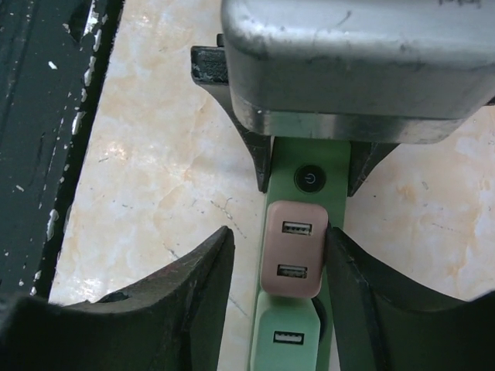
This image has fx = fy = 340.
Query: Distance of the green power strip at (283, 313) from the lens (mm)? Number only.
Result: 137
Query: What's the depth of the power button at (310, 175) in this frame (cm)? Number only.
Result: 18.8
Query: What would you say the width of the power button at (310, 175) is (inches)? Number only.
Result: 0.7
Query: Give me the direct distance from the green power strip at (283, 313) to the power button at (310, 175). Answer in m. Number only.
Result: 0.079
